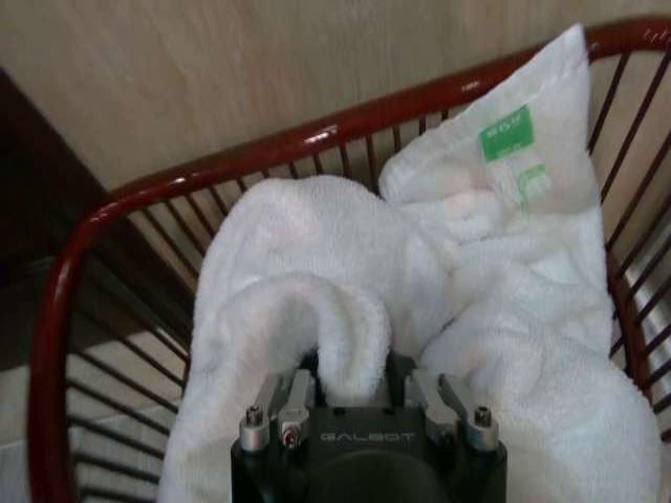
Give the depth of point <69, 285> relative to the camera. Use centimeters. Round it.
23 centimeters.

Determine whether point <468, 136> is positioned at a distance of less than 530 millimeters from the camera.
Yes.

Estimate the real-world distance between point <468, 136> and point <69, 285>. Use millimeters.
277 millimeters.

